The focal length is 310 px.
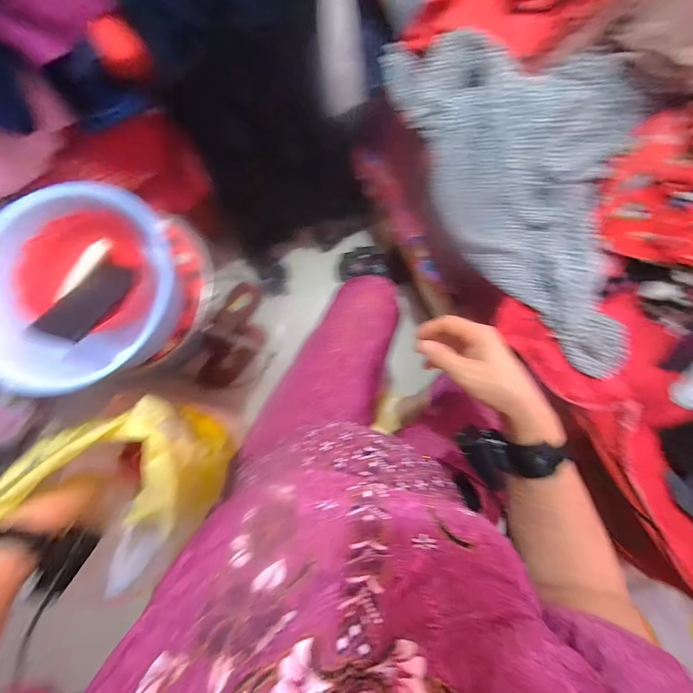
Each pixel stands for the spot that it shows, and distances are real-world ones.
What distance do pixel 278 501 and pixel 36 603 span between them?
0.311m

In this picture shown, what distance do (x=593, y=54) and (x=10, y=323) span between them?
3.019ft

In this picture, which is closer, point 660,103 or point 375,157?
point 660,103

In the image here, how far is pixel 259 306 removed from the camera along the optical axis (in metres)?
0.940

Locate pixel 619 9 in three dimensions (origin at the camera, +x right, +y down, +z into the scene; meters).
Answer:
(0.366, -0.452, 0.412)

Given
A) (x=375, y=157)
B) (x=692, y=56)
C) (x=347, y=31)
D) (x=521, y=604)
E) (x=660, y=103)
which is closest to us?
(x=521, y=604)

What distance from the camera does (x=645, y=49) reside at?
15.40 inches

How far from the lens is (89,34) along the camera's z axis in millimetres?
400

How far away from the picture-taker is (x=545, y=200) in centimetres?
44.7

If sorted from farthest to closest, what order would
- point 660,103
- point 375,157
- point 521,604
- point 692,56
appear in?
point 375,157
point 660,103
point 692,56
point 521,604

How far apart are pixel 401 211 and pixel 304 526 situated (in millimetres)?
766

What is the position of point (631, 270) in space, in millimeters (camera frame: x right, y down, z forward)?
(421, -113, 453)

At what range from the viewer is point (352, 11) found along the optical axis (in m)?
0.498

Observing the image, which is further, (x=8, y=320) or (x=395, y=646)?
(x=8, y=320)

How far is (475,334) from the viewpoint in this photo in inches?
12.07

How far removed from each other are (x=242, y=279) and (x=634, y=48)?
877 millimetres

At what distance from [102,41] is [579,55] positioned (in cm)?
65.1

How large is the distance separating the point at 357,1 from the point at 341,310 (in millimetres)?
498

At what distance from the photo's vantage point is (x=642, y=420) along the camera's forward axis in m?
0.419

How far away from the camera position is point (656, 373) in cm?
45.0

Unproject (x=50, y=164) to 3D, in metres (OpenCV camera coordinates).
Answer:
(-0.504, -0.310, 0.522)

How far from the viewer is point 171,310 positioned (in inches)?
19.39

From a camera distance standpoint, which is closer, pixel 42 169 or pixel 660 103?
pixel 660 103
